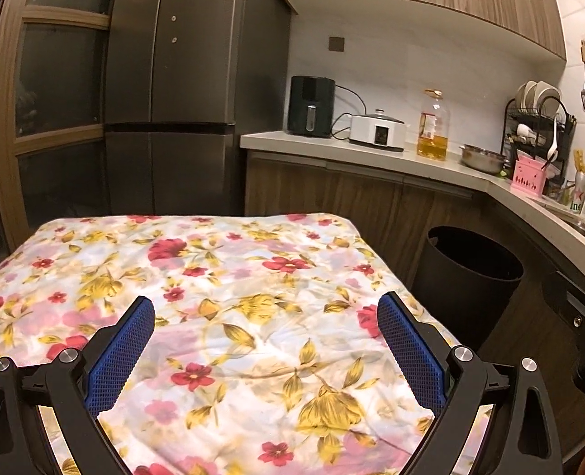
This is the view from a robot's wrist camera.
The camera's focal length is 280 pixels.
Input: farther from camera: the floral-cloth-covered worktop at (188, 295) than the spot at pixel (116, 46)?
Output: No.
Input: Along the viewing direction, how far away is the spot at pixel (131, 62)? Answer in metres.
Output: 0.859 metres.
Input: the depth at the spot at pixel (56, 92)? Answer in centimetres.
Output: 76.6 centimetres.
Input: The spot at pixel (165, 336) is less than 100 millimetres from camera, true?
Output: No.
